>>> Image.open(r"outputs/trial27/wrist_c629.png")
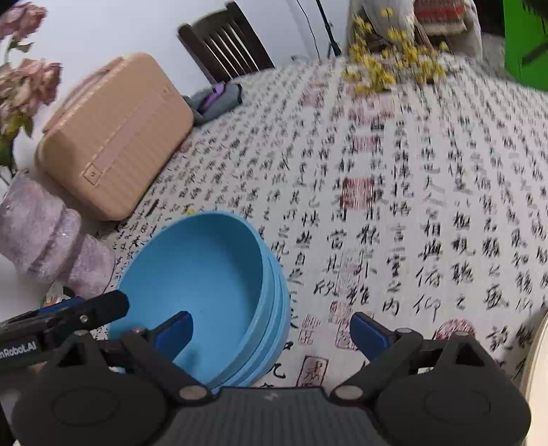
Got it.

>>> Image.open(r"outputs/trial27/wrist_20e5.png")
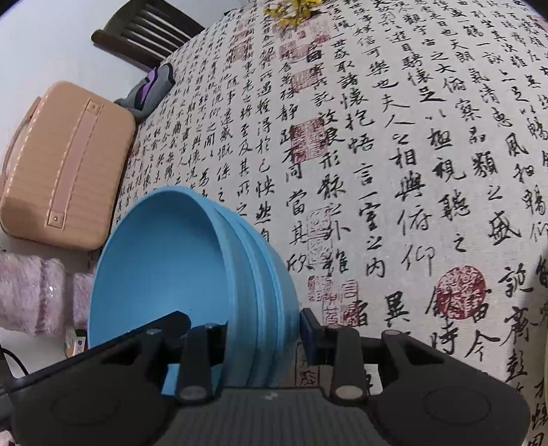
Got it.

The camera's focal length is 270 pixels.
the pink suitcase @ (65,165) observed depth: 36cm.
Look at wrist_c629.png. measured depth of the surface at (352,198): 31cm.
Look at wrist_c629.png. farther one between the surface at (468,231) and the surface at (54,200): The surface at (54,200).
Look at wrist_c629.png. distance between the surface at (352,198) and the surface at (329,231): 5cm.
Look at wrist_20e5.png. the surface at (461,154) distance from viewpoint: 17cm.
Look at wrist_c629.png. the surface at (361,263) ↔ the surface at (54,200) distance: 44cm.
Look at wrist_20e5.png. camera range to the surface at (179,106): 43cm.
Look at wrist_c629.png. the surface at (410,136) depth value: 33cm.
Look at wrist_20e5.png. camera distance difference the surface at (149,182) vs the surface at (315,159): 16cm.
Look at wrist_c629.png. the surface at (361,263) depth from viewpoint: 25cm.
